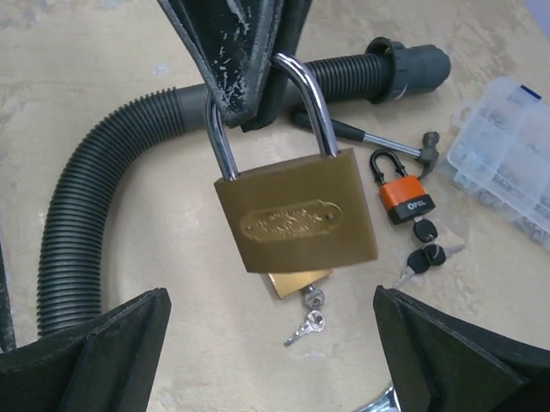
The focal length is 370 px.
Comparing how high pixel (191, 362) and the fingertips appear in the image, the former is lower.
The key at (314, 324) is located 8.5 in from the end effector's fingertips.
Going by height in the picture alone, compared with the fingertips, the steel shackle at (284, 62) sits higher.
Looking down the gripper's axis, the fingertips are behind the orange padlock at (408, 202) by 7.8 in.
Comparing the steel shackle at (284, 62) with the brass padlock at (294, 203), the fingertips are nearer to the brass padlock.
